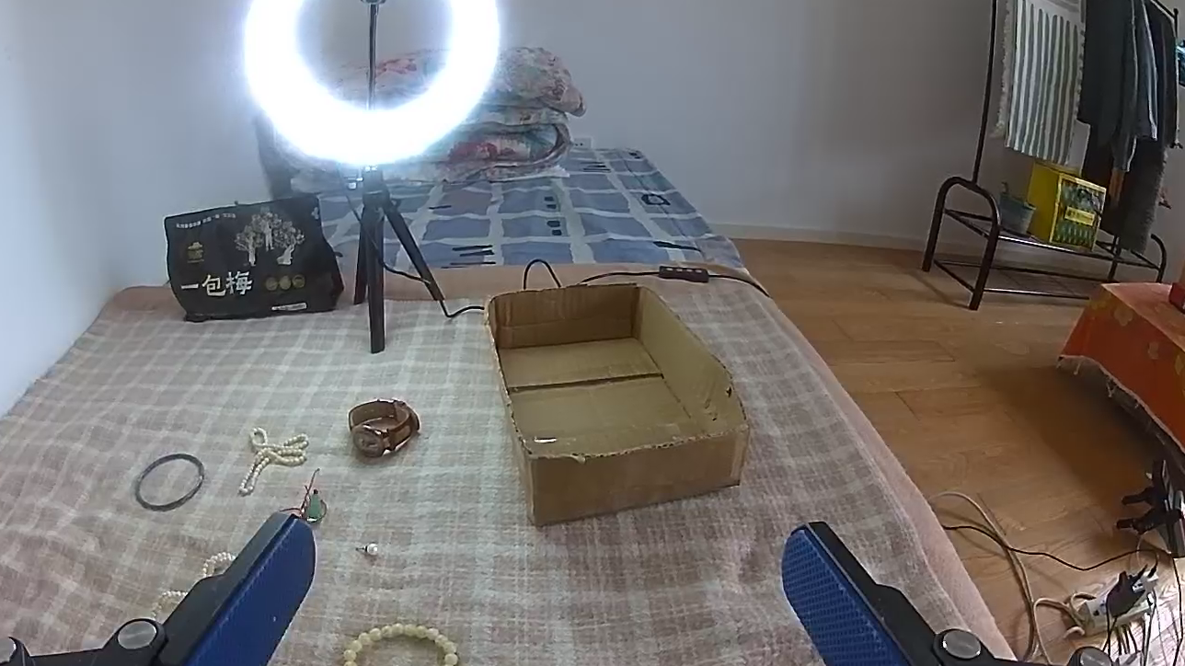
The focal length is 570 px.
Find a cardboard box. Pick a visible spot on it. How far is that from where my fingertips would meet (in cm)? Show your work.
Where the fingertips would meet: at (547, 509), depth ~ 12.9 cm
Cardboard box: at (614, 413), depth ~ 49.9 cm
Forward = object depth - fingertip depth = 49.9 - 12.9 = 37.0 cm
Right of the fingertips ~ 6.2 cm
Down from the fingertips ~ 1.7 cm
Total distance = sqrt(forward**2 + right**2 + down**2) = sqrt(37.0**2 + 6.2**2 + 1.7**2) = 37.6 cm
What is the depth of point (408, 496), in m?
0.416
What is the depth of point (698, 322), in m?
0.658
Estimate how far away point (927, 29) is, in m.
1.484
